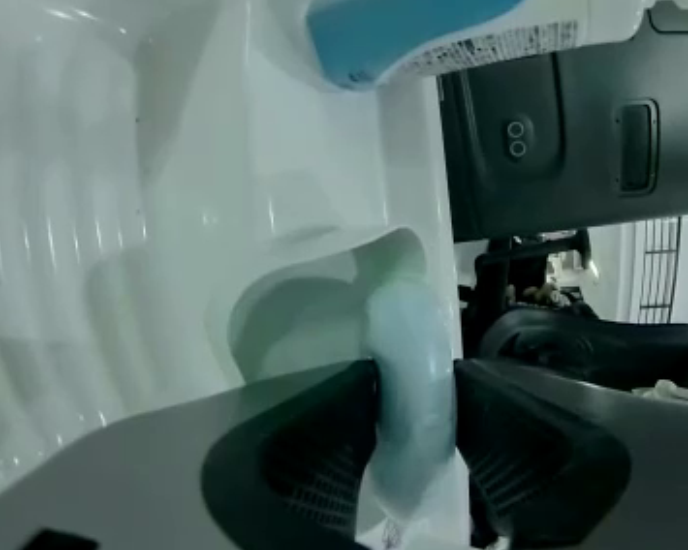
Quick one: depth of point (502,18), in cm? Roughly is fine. 5 centimetres
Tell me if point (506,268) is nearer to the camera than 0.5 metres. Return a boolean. false
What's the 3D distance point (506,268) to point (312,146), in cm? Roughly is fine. 90 centimetres
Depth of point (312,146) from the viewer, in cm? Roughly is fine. 10 centimetres
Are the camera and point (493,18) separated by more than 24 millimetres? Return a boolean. true
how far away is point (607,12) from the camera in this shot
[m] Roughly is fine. 0.04 metres
